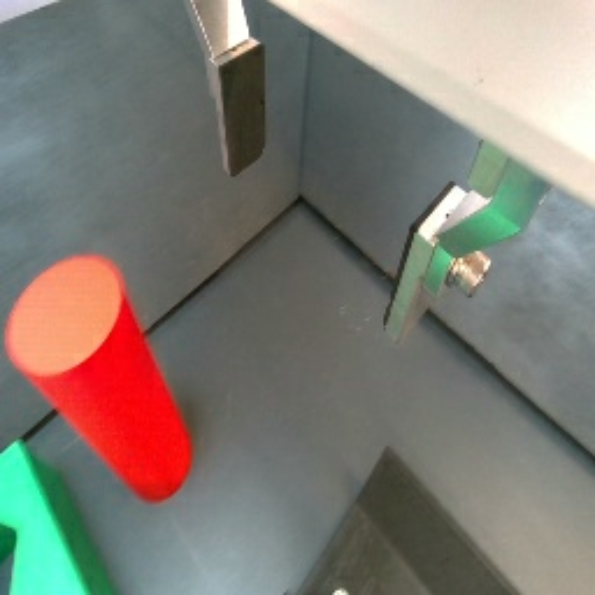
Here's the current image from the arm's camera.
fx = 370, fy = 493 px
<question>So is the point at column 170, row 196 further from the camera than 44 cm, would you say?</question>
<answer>no</answer>
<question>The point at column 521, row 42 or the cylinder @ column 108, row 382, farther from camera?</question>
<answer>the cylinder @ column 108, row 382</answer>
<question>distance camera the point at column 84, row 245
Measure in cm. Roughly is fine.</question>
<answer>approximately 30 cm</answer>
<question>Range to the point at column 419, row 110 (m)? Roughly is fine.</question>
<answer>approximately 0.34 m</answer>
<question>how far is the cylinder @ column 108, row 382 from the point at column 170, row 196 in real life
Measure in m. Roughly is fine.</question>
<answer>approximately 0.20 m</answer>
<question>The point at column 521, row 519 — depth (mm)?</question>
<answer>approximately 264 mm</answer>
